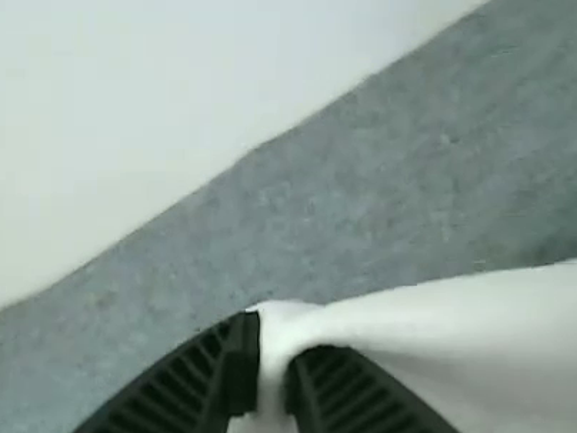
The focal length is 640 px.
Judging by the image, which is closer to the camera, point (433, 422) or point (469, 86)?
point (433, 422)

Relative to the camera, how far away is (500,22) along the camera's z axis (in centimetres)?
49.4

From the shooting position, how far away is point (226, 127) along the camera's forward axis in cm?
55.1

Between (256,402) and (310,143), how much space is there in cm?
42.1

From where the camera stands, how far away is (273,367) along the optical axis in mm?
124

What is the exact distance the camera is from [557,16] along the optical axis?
468mm

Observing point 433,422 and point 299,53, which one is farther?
point 299,53

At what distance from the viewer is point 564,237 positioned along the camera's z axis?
38.1 cm

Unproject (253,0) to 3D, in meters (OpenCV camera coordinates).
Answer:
(-0.026, -0.162, 0.485)

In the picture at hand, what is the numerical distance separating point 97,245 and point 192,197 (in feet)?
0.356

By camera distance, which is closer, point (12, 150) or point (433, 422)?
point (433, 422)

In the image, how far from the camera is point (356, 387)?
10.8cm

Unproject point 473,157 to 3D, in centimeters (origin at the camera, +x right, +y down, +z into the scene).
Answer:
(12.8, -4.0, 44.3)

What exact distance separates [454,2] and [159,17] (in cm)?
23.2

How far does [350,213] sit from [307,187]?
5.1 centimetres

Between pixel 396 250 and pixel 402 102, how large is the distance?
5.22 inches

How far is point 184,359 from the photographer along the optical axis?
0.114 m

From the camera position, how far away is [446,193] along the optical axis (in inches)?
17.32

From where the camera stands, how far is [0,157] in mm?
525

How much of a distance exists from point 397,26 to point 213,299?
26.2cm

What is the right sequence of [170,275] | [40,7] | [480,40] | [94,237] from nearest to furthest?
[40,7] → [480,40] → [170,275] → [94,237]

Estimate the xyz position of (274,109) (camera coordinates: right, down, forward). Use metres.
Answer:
(-0.011, -0.091, 0.547)

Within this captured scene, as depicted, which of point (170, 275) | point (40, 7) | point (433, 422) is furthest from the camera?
point (170, 275)
